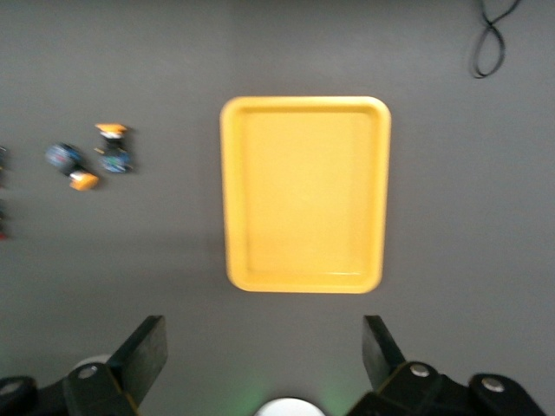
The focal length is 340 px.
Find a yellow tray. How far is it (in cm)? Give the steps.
Position in the image: (303, 191)
Opposite edges: (305, 96), (305, 292)
Size in pixels = 292 - 96 = 196 px
Physical size ~ 33.6 cm
Distance from the camera = focal length * physical size / size in pixels = 340 * 33.6 / 196 = 58.3 cm
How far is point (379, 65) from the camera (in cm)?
52.9
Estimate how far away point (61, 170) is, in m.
0.576
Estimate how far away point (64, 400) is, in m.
0.098
